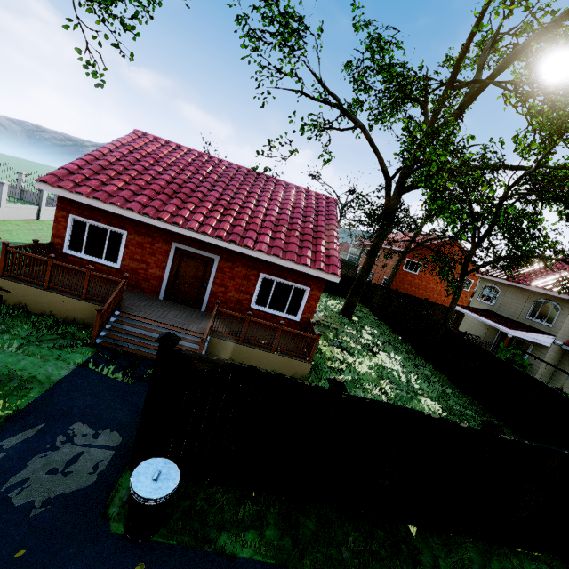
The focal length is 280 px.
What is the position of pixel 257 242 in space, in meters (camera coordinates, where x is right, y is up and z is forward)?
(-0.99, 1.54, 10.36)

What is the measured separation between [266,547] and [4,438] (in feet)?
15.5

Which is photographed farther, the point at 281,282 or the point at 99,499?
the point at 281,282

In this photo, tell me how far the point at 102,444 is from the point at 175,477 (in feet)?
6.74

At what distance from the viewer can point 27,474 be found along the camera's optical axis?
4.43 m

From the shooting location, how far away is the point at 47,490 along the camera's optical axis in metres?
4.32

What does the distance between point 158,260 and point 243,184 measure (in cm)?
531

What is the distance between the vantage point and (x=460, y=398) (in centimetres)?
1240

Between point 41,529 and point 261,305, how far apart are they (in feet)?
26.4

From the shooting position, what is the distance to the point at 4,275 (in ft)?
28.0

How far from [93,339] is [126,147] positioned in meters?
8.72

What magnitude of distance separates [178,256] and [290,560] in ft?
29.8

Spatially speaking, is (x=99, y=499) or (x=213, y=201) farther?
(x=213, y=201)

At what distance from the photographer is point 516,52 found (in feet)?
48.1

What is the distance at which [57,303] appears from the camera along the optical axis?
868 cm

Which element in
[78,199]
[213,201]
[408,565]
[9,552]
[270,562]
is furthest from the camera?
[213,201]

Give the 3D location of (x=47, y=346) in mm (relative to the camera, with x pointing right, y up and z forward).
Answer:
(-6074, -1584, 7293)

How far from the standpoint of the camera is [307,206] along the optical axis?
13.5 meters

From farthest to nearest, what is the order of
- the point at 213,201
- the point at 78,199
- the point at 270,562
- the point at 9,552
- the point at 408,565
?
the point at 213,201 → the point at 78,199 → the point at 408,565 → the point at 270,562 → the point at 9,552

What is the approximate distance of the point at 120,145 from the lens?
40.4ft

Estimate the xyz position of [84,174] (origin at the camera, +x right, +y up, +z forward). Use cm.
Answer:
(-699, 385, 997)

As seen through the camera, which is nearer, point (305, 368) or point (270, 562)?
point (270, 562)

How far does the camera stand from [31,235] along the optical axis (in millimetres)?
16062
